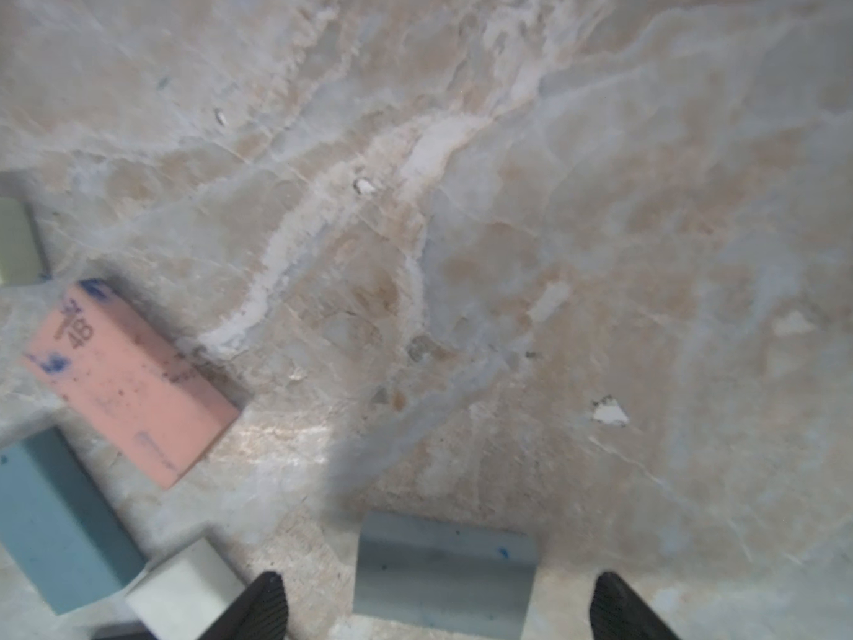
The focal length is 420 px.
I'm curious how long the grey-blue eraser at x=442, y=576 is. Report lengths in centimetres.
about 4.4 centimetres
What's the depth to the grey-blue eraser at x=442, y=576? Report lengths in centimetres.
about 10.4 centimetres
